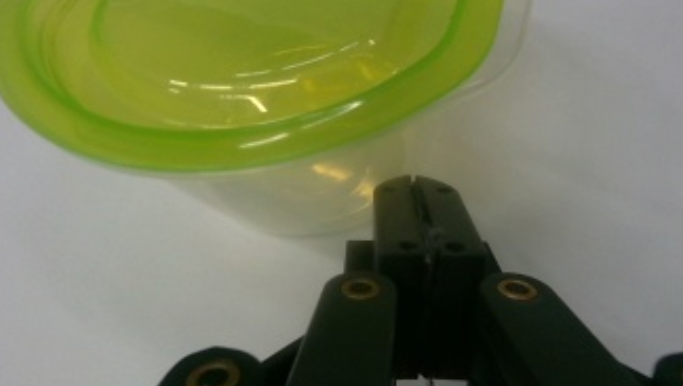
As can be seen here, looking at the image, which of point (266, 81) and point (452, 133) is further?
point (266, 81)

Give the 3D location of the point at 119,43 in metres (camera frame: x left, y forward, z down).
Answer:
(0.086, 0.183, -0.058)

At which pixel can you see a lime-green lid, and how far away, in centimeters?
(237, 60), 16.6 centimeters

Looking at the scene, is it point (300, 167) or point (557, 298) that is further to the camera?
point (300, 167)

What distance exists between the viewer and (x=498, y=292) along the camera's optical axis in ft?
0.231

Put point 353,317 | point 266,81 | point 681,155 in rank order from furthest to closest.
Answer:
point 266,81
point 681,155
point 353,317

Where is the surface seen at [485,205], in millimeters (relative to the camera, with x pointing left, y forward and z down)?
(-40, 124, 3)

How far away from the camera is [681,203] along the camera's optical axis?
4.50 inches

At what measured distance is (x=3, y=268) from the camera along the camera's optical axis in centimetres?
14.3

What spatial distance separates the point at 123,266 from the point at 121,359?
2.7 cm

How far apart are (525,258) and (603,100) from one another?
0.058 metres

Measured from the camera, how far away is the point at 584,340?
0.192 feet

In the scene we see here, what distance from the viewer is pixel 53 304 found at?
13.4 cm

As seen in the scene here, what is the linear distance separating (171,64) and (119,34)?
33 millimetres

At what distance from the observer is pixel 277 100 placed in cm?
14.7

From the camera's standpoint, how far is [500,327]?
0.063m

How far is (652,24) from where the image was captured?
14.5 cm

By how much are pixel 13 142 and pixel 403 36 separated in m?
0.144
